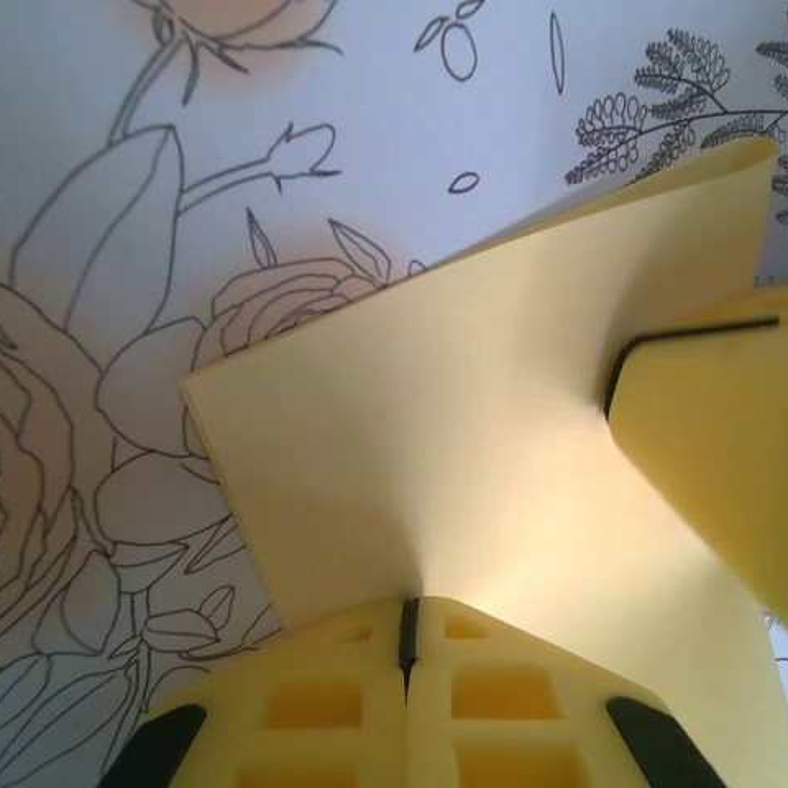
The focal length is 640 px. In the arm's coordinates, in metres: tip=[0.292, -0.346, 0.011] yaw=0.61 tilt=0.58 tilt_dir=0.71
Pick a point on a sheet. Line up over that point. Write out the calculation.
Sheet: at (467, 460)
Going straight down, the gripper lands at: (403, 629)
Gap right in the picture ≈ 0.010 m
Gap up in the picture ≈ 0.025 m
Picture right, in the arm's axes = (cos(yaw), sin(yaw)) = (cos(0.61), sin(0.61)) = (0.820, 0.573)
Picture up, in the arm's axes = (-sin(yaw), cos(yaw)) = (-0.573, 0.820)
Move = gap right × picture right + gap up × picture up = 0.010 × (0.820, 0.573) + 0.025 × (-0.573, 0.820) = (-0.006, 0.026) m
Target = tip + move = (0.292, -0.346) + (-0.006, 0.026) = (0.286, -0.320) m
Length of the move = √((-0.006)² + 0.026²) = 0.027 m
Lined up to begin with (within 0.02 m)? 0.027 ≥ 0.02, so no
